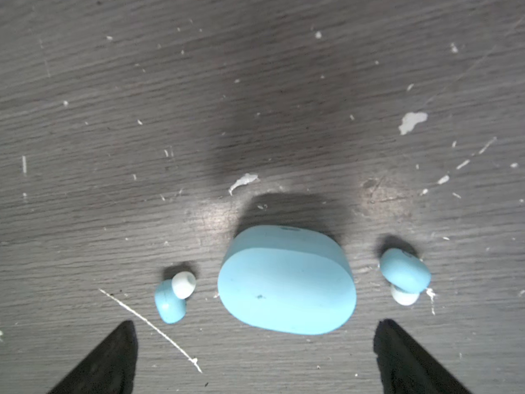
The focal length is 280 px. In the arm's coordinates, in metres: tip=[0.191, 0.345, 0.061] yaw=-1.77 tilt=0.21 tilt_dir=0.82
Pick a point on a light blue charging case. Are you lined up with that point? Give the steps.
Light blue charging case: at (286, 280)
Where the gripper would land: (266, 286)
Offset right in the picture ≈ 0.008 m
Offset up in the picture ≈ 0.004 m
Picture right, in the arm's axes = (cos(yaw), sin(yaw)) = (cos(-1.77), sin(-1.77)) = (-0.198, -0.980)
Picture up, in the arm's axes = (-sin(yaw), cos(yaw)) = (0.980, -0.198)
Move = offset right * picture right + offset up * picture up = 0.008 * (-0.198, -0.980) + 0.004 * (0.980, -0.198) = (0.002, -0.009) m
Target = tip + move = (0.191, 0.345) + (0.002, -0.009) = (0.193, 0.336) m
Length of the move = sqrt(0.002^2 + (-0.009)^2) = 0.009 m
Lined up (within 0.02 m)? 0.009 < 0.02, so yes
